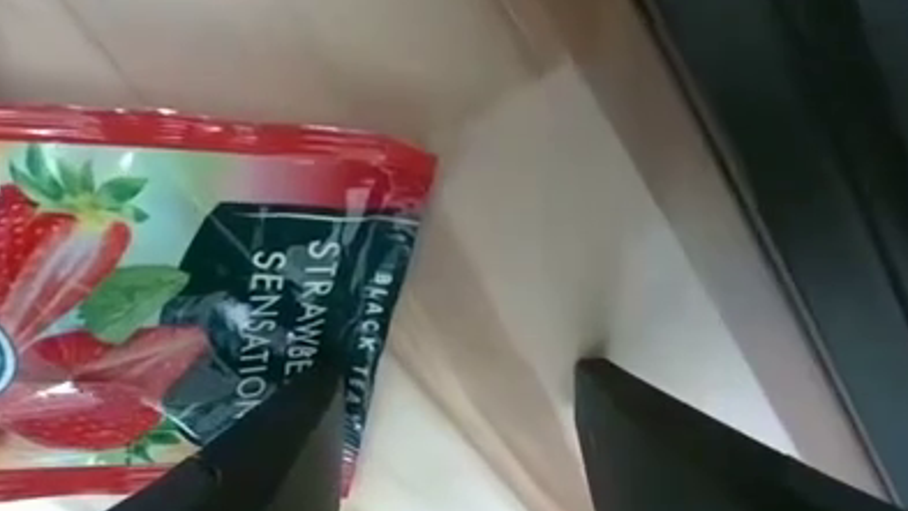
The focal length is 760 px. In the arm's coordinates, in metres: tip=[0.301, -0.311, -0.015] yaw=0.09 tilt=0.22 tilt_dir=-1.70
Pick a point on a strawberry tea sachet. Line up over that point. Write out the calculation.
Strawberry tea sachet: pixel (56, 276)
Spot straight below the gripper: (464, 387)
Offset right in the picture ≈ -0.048 m
Offset up in the picture ≈ 0.027 m
Picture right, in the arm's axes = (cos(yaw), sin(yaw)) = (cos(0.09), sin(0.09)) = (0.996, 0.090)
Picture up, in the arm's axes = (-sin(yaw), cos(yaw)) = (-0.090, 0.996)
Move = offset right × picture right + offset up × picture up = -0.048 × (0.996, 0.090) + 0.027 × (-0.090, 0.996) = (-0.050, 0.023) m
Goal = tip + move = (0.301, -0.311) + (-0.050, 0.023) = (0.251, -0.288) m
Length of the move = √((-0.050)² + 0.023²) = 0.055 m
Lined up before the move (within 0.02 m)? 0.055 ≥ 0.02, so no
